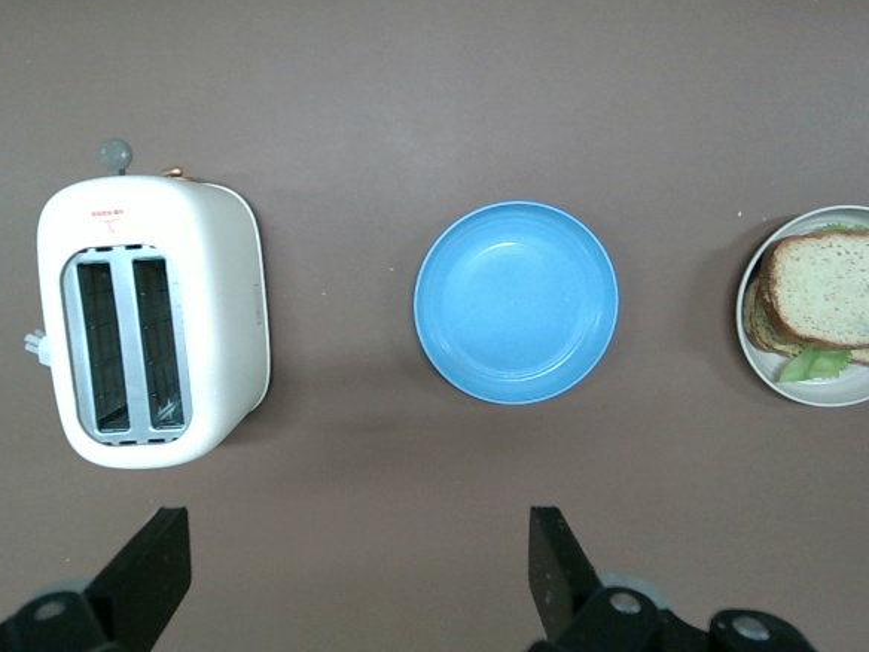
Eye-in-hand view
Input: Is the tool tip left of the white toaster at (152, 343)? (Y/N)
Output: N
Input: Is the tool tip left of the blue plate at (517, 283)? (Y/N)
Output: Y
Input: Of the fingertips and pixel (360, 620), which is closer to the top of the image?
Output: the fingertips
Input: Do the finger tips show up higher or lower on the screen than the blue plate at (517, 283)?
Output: lower
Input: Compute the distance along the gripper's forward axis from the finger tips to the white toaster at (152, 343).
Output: approximately 29 centimetres
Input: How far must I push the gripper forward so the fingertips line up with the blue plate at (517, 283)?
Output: approximately 42 centimetres
